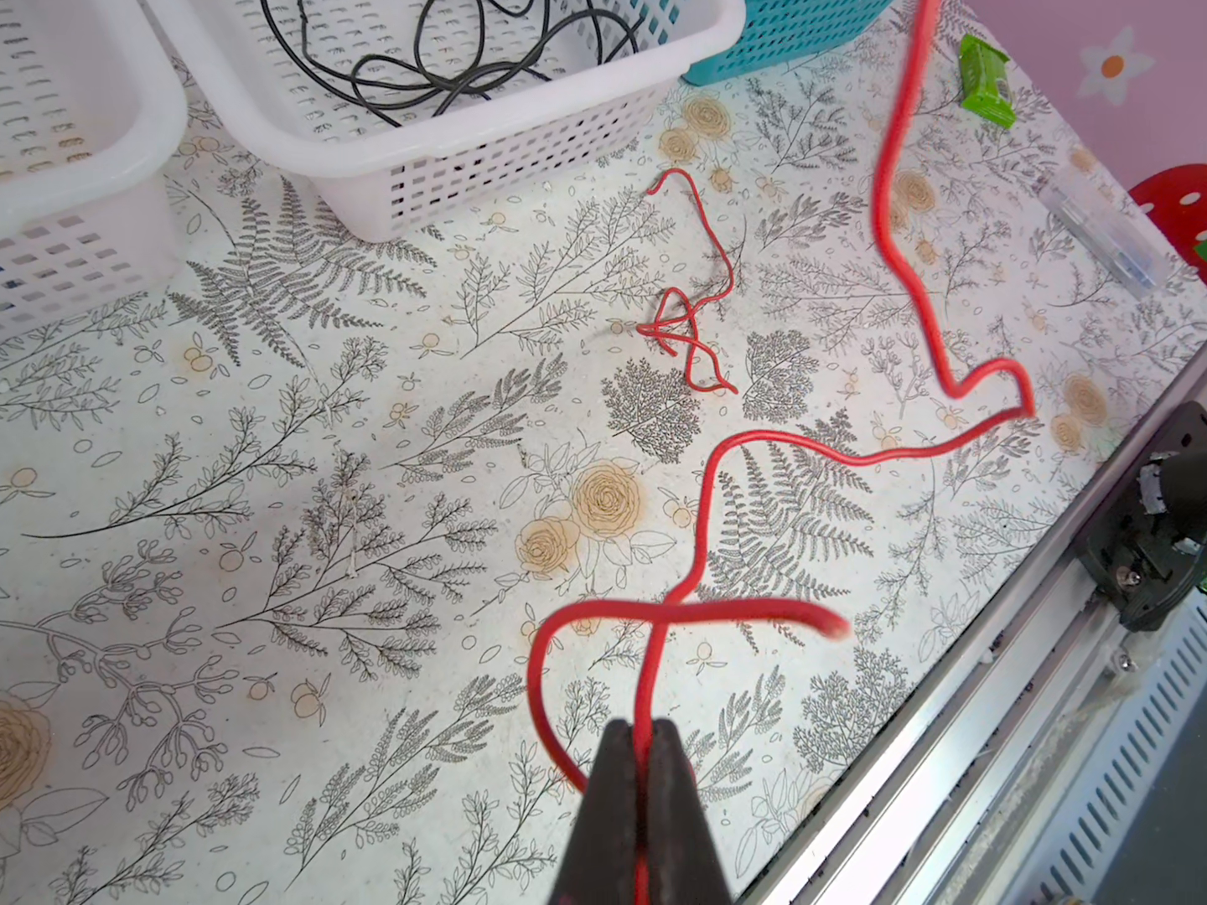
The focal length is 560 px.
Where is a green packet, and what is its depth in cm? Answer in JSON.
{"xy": [986, 78], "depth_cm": 49.9}
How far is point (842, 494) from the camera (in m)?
0.343
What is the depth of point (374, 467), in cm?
27.9
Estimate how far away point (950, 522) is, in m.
0.358
